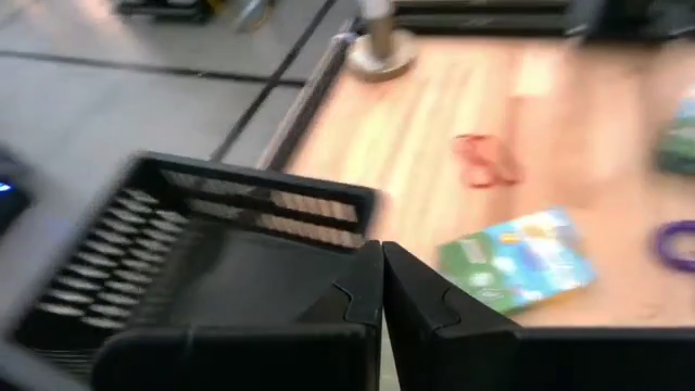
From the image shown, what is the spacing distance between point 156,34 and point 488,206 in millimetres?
3011

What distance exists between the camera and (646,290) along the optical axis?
0.290 m

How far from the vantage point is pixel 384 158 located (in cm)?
43.2

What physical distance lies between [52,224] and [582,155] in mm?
2216

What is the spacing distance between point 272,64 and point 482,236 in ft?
6.631

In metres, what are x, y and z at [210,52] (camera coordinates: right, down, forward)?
(-0.921, -0.961, 2.296)

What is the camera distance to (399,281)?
0.078 metres

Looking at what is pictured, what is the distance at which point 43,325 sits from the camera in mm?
169

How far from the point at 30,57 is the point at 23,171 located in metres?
1.526

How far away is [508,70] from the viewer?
1.534 feet

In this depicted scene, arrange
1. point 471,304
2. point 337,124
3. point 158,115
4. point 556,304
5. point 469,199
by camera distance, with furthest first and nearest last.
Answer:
point 158,115, point 337,124, point 469,199, point 556,304, point 471,304

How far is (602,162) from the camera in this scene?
36.4cm

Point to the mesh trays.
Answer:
(217, 255)

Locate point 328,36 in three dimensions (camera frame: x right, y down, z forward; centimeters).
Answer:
(-13.2, -97.6, 210.5)

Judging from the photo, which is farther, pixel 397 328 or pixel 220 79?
pixel 220 79

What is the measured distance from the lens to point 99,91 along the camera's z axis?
7.649 ft

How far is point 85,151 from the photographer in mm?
2013
